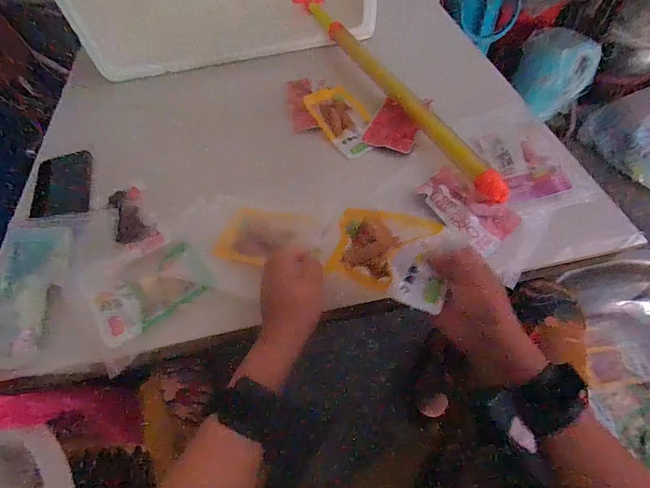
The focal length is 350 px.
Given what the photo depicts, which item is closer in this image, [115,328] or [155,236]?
[115,328]

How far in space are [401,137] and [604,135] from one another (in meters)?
0.845

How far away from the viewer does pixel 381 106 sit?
0.539 meters

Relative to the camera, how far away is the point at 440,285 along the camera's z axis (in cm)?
30.6

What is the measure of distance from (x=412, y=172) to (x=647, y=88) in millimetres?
931

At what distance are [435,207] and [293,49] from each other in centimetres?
41.7

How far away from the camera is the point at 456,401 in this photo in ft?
0.865

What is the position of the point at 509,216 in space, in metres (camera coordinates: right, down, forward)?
(0.225, -0.034, 0.422)

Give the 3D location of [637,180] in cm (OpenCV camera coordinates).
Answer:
(83.8, -16.9, 93.1)

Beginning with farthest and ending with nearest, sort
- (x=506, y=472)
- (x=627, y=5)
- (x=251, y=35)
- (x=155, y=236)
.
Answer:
(x=627, y=5) > (x=251, y=35) > (x=155, y=236) > (x=506, y=472)

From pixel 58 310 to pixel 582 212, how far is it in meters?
0.607

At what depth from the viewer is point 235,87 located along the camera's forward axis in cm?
65.9

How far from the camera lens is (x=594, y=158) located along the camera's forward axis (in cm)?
102.3

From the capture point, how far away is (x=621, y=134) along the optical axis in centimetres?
94.1

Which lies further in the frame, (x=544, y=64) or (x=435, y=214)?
(x=544, y=64)

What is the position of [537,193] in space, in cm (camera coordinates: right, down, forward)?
(26.5, -6.3, 43.4)

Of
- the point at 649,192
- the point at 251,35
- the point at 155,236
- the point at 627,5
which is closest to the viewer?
the point at 155,236

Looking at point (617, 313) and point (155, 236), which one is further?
point (617, 313)

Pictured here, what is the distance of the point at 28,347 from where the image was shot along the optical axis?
37.2cm

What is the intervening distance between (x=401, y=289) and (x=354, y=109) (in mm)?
333

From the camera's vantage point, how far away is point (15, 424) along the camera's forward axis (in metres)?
0.367

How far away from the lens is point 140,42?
60.8 cm

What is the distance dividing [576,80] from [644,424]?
2.665ft
